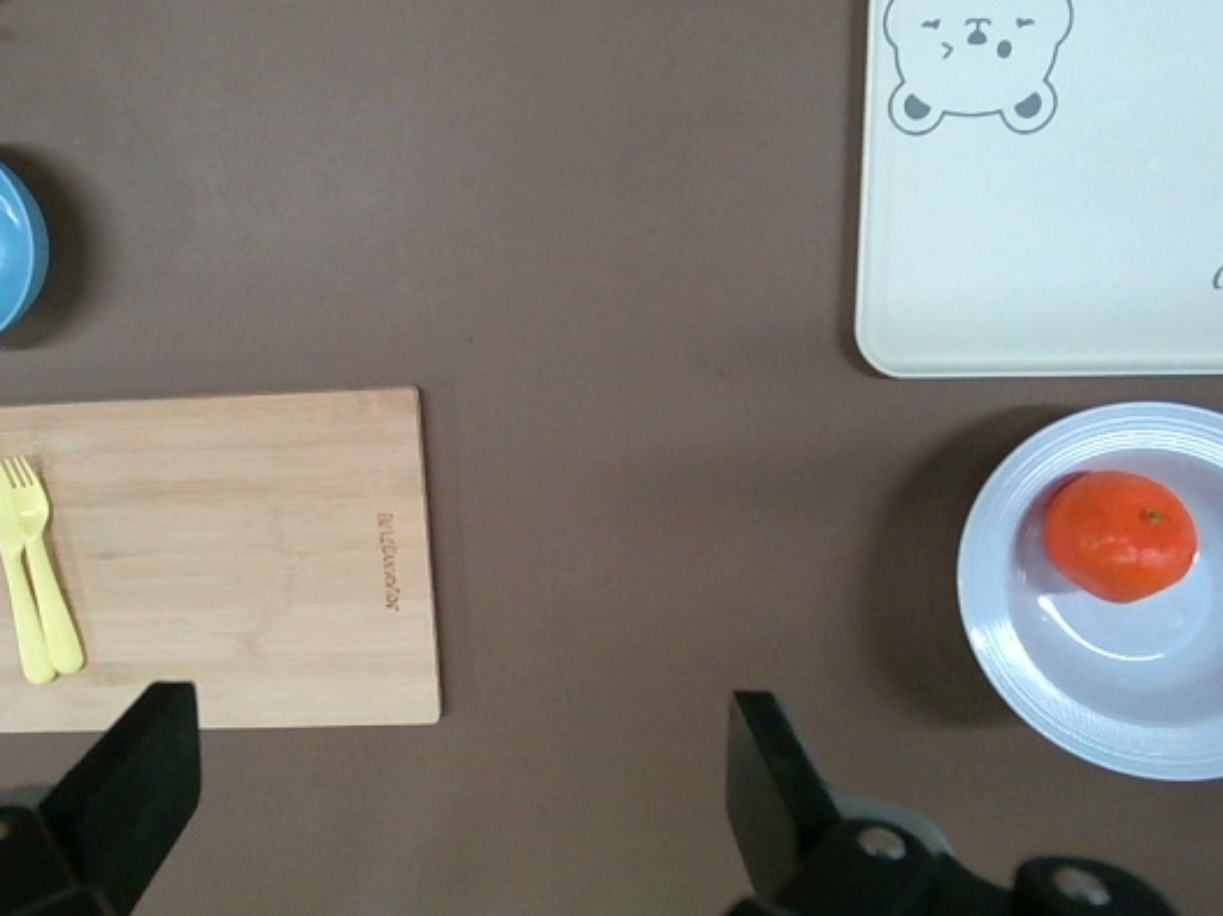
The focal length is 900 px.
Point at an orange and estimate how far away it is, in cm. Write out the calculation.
Location: (1114, 531)
Edges: (1119, 473), (1119, 600)
Apparent size = 600 - 473 = 127 px
True size: about 8.0 cm
Distance from the camera = focal length * true size / apparent size = 900 * 8.0 / 127 = 56.7 cm
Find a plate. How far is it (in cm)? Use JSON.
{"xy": [1142, 687], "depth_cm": 62.0}
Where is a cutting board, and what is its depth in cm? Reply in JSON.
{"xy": [242, 542], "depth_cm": 61.5}
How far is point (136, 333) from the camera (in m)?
0.61
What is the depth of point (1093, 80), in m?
0.56
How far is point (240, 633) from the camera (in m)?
0.63
